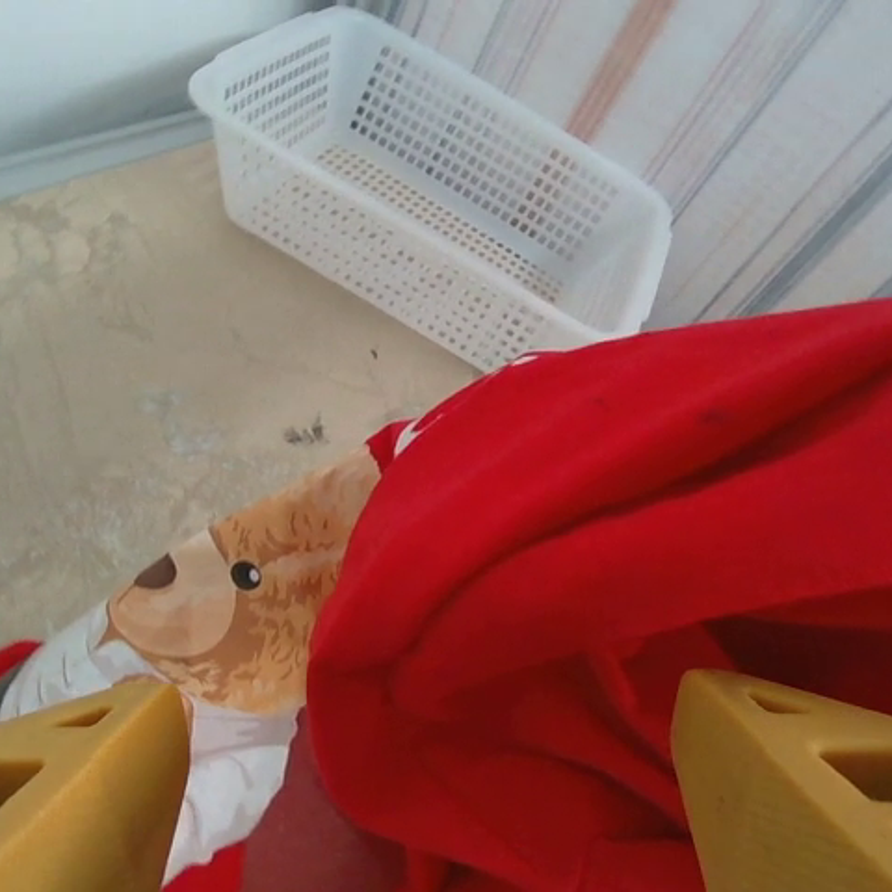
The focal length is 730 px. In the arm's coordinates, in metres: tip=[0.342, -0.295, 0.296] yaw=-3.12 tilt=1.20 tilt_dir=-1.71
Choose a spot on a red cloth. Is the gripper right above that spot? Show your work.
Red cloth: at (773, 497)
Going straight down, the gripper lands: below the picture
Gap right in the picture ≈ 0.030 m
Gap up in the picture ≈ 0.016 m
Picture right, in the arm's axes = (cos(yaw), sin(yaw)) = (cos(-3.12), sin(-3.12)) = (-1.000, -0.022)
Picture up, in the arm's axes = (-sin(yaw), cos(yaw)) = (0.022, -1.000)
Move = gap right × picture right + gap up × picture up = 0.030 × (-1.000, -0.022) + 0.016 × (0.022, -1.000) = (-0.030, -0.017) m
Target = tip + move = (0.342, -0.295) + (-0.030, -0.017) = (0.312, -0.312) m
Distance to move = √((-0.030)² + (-0.017)²) = 0.034 m
Lined up (within 0.02 m)? 0.034 ≥ 0.02, so no
